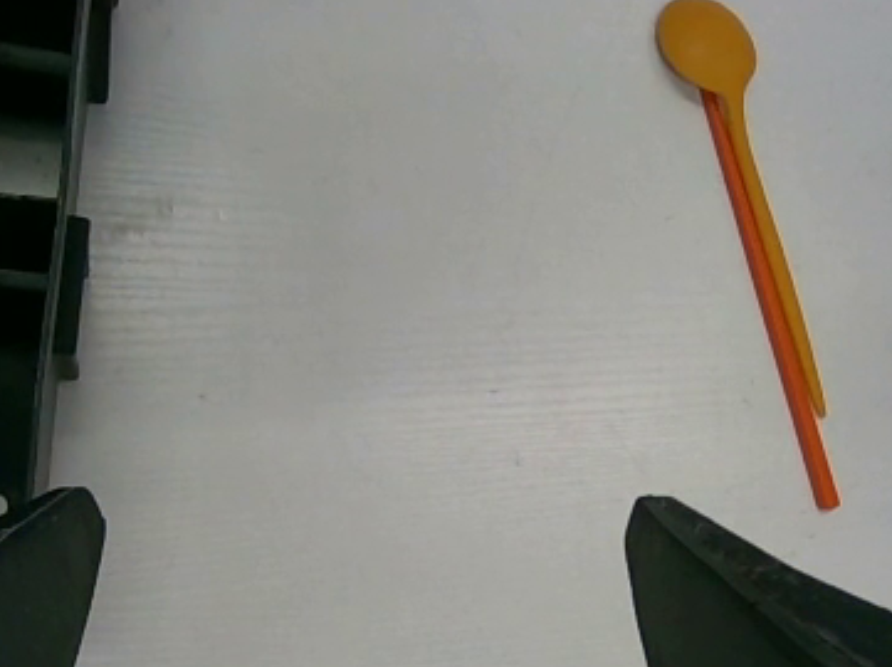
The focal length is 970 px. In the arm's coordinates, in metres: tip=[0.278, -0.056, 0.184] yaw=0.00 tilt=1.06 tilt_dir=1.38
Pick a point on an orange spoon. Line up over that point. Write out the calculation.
Orange spoon: pixel (707, 45)
Where the gripper would land: (212, 526)
Gap right in the picture ≈ 0.183 m
Gap up in the picture ≈ 0.188 m
Picture right, in the arm's axes = (cos(yaw), sin(yaw)) = (cos(0.00), sin(0.00)) = (1.000, 0.000)
Picture up, in the arm's axes = (-sin(yaw), cos(yaw)) = (0.000, 1.000)
Move = gap right × picture right + gap up × picture up = 0.183 × (1.000, 0.000) + 0.188 × (0.000, 1.000) = (0.183, 0.188) m
New position = tip + move = (0.278, -0.056) + (0.183, 0.188) = (0.461, 0.132) m
Distance to move = √(0.183² + 0.188²) = 0.262 m
Already lined up (within 0.02 m)? 0.262 ≥ 0.02, so no
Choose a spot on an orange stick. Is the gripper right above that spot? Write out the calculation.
Orange stick: pixel (767, 290)
Where the gripper would land: (212, 526)
Gap right in the picture ≈ 0.210 m
Gap up in the picture ≈ 0.093 m
Picture right, in the arm's axes = (cos(yaw), sin(yaw)) = (cos(0.00), sin(0.00)) = (1.000, 0.000)
Picture up, in the arm's axes = (-sin(yaw), cos(yaw)) = (0.000, 1.000)
Move = gap right × picture right + gap up × picture up = 0.210 × (1.000, 0.000) + 0.093 × (0.000, 1.000) = (0.210, 0.093) m
New position = tip + move = (0.278, -0.056) + (0.210, 0.093) = (0.488, 0.037) m
Distance to move = √(0.210² + 0.093²) = 0.230 m
Lined up (within 0.02 m)? 0.230 ≥ 0.02, so no
